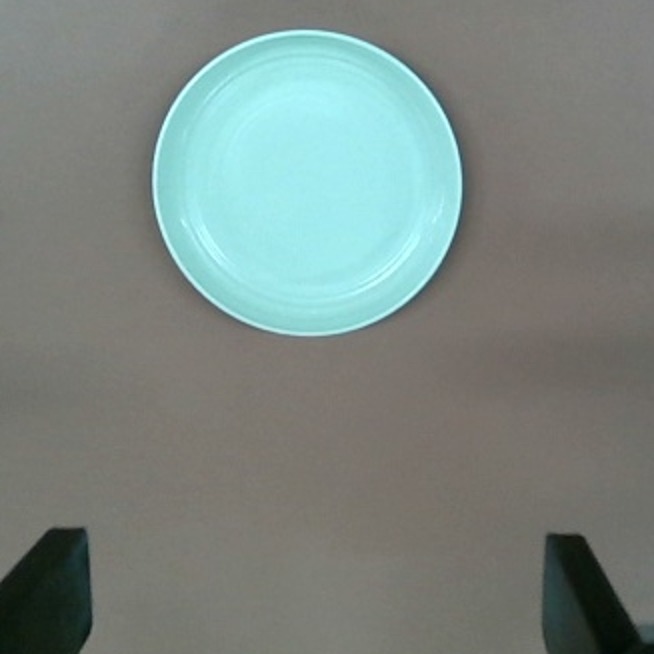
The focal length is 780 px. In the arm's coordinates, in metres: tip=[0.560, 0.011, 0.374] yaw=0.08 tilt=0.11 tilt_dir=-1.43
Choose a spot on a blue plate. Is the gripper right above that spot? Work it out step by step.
Blue plate: pixel (311, 177)
Spot straight below the gripper: (349, 236)
Gap right in the image ≈ -0.025 m
Gap up in the image ≈ 0.040 m
Image right, in the arm's axes = (cos(yaw), sin(yaw)) = (cos(0.08), sin(0.08)) = (0.997, 0.080)
Image up, in the arm's axes = (-sin(yaw), cos(yaw)) = (-0.080, 0.997)
Move = gap right × image right + gap up × image up = -0.025 × (0.997, 0.080) + 0.040 × (-0.080, 0.997) = (-0.028, 0.038) m
Target = tip + move = (0.560, 0.011) + (-0.028, 0.038) = (0.532, 0.049) m
Length of the move = √((-0.028)² + 0.038²) = 0.047 m
Lined up (within 0.02 m)? 0.047 ≥ 0.02, so no
